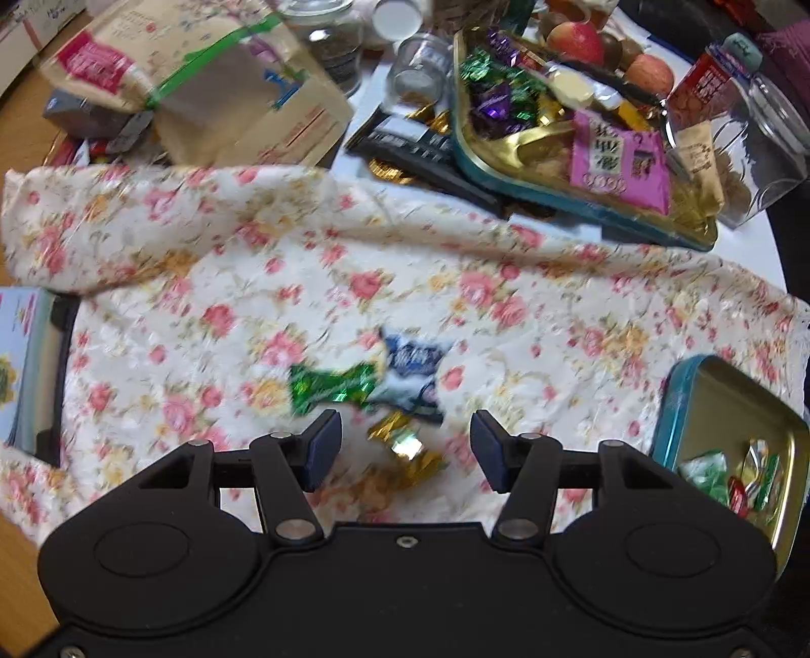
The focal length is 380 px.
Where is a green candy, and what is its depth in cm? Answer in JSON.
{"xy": [310, 387], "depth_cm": 24.1}
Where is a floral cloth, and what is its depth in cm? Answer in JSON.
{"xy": [215, 279], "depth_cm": 25.9}
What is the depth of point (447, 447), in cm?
24.8
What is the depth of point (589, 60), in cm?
33.2
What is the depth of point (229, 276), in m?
0.261
